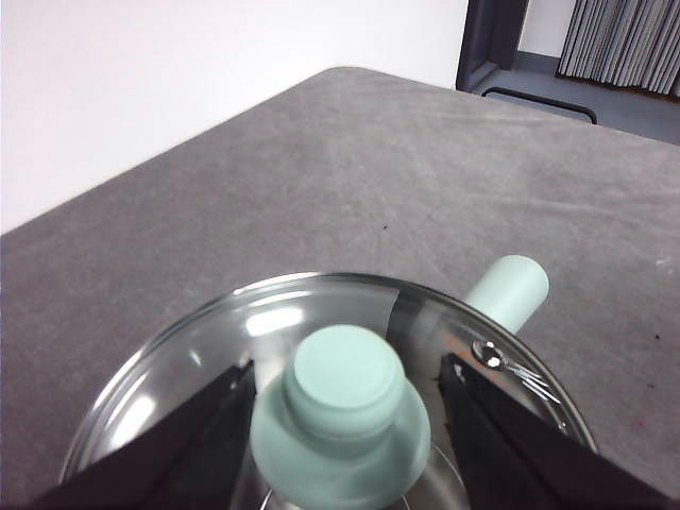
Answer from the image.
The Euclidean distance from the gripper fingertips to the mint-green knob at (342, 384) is 0.6 cm.
